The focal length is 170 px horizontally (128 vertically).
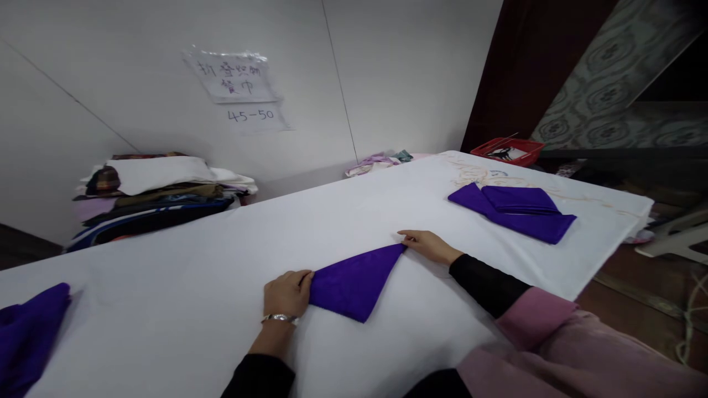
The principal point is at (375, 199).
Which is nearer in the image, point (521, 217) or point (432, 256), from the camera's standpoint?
point (432, 256)

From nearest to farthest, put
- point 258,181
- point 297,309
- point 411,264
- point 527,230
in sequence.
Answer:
point 297,309, point 411,264, point 527,230, point 258,181

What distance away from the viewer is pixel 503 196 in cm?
57.3

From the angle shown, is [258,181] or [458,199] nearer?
[458,199]

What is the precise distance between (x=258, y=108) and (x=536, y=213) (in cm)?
126.6

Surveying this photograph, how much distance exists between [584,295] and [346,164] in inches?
52.64

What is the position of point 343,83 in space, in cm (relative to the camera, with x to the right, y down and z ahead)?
(-18.3, -87.2, 97.1)

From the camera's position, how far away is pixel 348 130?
1.172 m

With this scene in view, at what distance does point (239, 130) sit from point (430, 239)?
1070mm

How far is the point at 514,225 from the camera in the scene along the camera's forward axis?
47.0 centimetres

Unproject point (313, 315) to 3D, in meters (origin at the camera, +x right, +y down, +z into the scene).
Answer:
(-0.116, 0.290, 0.324)

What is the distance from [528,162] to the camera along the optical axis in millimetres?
1464

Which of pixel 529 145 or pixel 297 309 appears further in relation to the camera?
pixel 529 145

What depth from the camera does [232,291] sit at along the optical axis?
40.3 cm

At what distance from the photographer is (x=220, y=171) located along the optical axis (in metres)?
0.820

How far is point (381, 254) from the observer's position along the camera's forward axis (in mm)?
413

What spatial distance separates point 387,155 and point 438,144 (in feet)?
2.148

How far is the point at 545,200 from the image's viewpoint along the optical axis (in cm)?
53.5

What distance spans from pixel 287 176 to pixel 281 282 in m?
0.998

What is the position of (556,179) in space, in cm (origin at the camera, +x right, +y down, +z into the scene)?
(73.8, -10.8, 69.8)

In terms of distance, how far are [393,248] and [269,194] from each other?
1091 mm

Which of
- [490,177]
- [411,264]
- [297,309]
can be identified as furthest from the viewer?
[490,177]

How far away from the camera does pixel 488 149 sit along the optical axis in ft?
5.373
